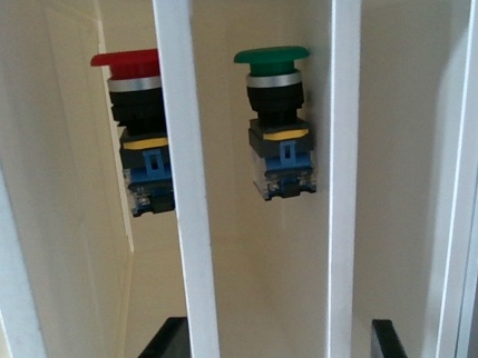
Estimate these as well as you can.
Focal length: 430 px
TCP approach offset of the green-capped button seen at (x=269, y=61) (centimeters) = 6.0
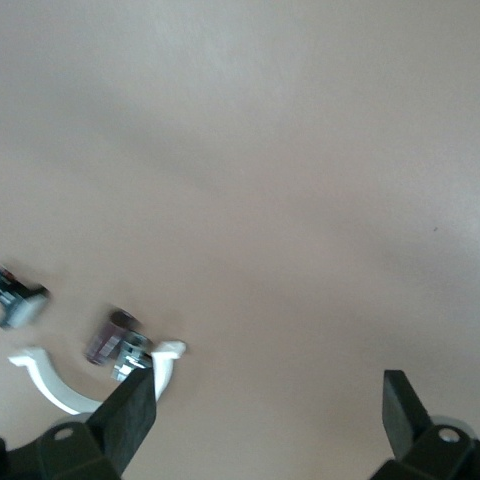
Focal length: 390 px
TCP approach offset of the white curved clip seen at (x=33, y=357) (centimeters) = 27.2
